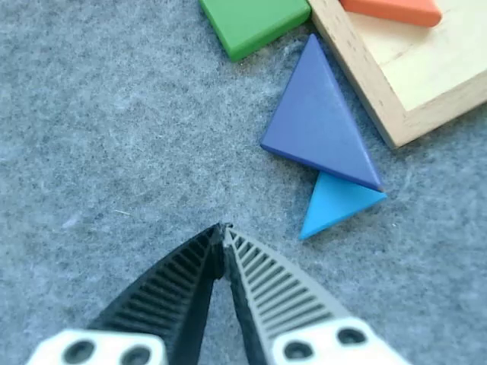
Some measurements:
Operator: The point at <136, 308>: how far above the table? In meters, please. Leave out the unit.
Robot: 0.051
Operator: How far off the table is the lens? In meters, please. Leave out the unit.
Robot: 0.135
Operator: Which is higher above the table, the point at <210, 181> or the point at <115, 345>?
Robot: point at <115, 345>
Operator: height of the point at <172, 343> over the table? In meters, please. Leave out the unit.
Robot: 0.057
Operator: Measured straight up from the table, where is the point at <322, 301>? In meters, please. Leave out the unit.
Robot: 0.044
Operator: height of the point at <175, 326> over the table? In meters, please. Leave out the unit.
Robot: 0.052
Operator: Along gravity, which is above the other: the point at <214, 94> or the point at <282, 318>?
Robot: point at <282, 318>
